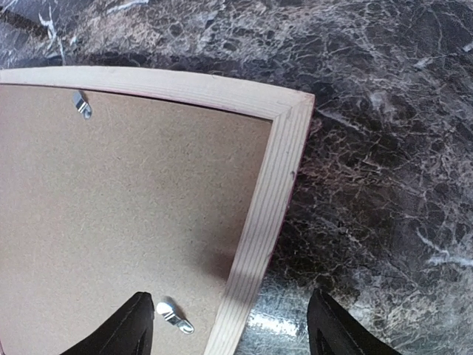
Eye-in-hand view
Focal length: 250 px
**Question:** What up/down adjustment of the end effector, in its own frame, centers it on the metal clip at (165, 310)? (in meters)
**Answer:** down 0.035 m

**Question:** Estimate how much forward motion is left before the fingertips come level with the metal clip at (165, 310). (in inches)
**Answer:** 0.8 in

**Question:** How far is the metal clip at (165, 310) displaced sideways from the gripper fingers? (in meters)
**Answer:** left 0.037 m

